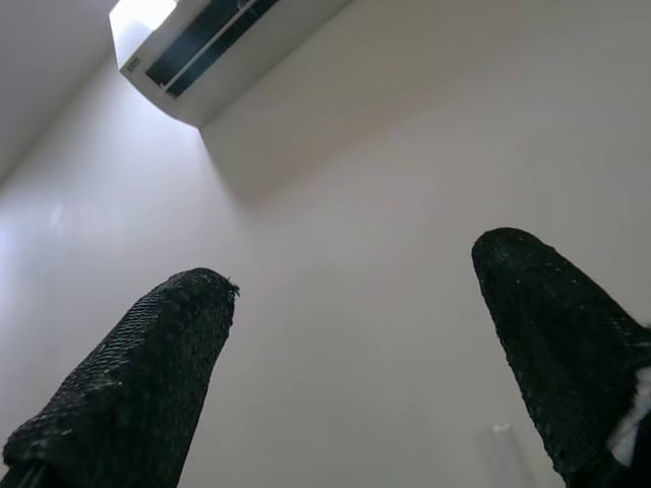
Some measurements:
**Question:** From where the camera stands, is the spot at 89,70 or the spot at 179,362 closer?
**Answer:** spot at 179,362

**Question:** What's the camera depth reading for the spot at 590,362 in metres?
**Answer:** 0.061

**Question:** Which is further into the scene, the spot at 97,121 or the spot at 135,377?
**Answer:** spot at 97,121

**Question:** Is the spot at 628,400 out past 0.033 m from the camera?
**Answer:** Yes.

